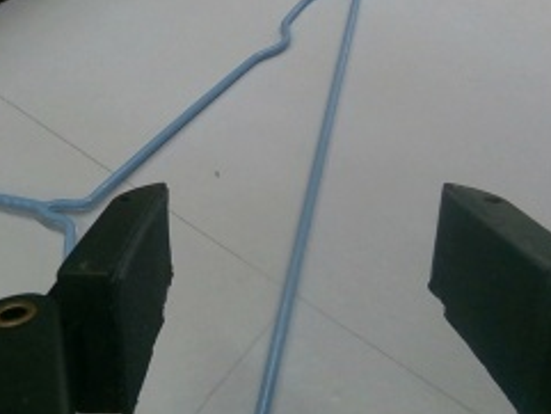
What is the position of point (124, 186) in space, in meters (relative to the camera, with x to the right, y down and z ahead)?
(-0.072, -0.010, 0.233)

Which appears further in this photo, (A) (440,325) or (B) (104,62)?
(B) (104,62)

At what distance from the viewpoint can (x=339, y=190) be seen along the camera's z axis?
0.22 metres

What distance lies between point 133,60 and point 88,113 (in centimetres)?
4.6

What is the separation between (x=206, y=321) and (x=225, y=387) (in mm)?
26

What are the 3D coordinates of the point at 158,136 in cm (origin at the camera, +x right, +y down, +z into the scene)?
(-5.8, -3.6, 24.7)

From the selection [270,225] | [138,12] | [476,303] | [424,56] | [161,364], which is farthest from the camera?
[138,12]

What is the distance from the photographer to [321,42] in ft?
0.94

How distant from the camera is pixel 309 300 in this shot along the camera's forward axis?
19.4 centimetres

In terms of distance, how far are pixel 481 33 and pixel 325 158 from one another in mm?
129

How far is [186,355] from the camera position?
0.18 metres

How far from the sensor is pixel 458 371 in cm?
17.5

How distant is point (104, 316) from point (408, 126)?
7.99 inches

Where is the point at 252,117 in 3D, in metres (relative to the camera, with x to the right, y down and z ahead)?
(-0.012, -0.046, 0.254)

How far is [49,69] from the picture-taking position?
28.7 centimetres

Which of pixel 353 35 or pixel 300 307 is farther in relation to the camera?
pixel 353 35

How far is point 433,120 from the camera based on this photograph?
24.6 centimetres

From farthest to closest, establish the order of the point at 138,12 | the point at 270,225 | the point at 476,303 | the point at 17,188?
1. the point at 138,12
2. the point at 17,188
3. the point at 270,225
4. the point at 476,303

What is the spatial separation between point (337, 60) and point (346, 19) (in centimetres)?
3.9

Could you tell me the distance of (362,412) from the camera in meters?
0.17

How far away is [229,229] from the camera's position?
0.21 meters

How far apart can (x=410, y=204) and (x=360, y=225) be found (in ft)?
0.08

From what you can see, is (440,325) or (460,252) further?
(440,325)
